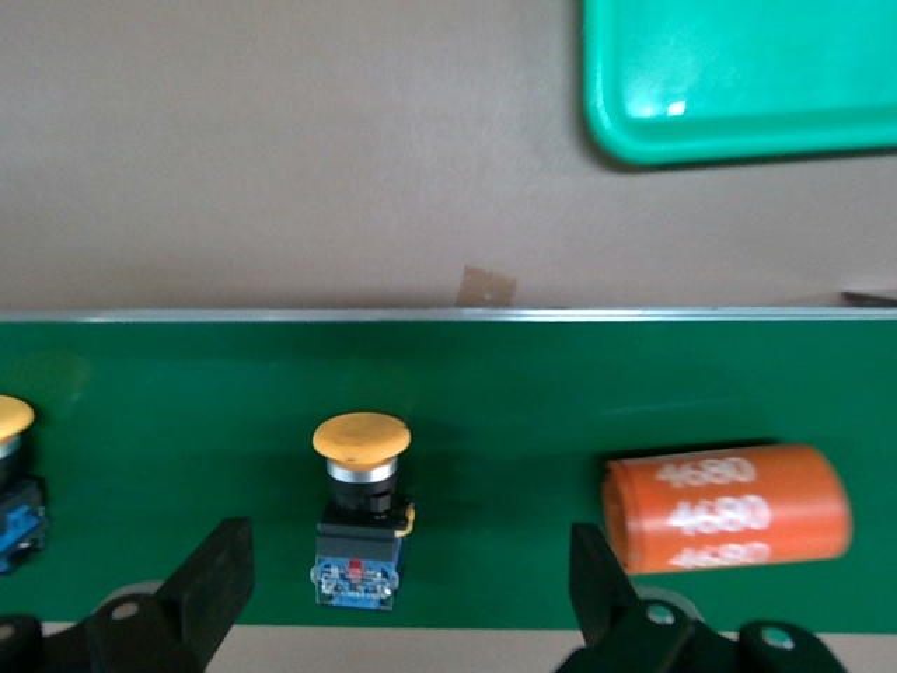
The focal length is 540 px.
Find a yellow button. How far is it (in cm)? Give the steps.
Location: (362, 440)
Endpoints: (313, 441), (409, 441)
Size in pixels = 409 - 313 = 96 px
True size: about 3.8 cm
Distance = focal length * true size / size in pixels = 540 * 3.8 / 96 = 21.4 cm
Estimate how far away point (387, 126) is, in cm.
27.4
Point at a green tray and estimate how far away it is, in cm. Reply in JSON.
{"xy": [695, 80], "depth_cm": 26.5}
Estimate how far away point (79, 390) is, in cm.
23.3
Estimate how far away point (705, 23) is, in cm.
25.9
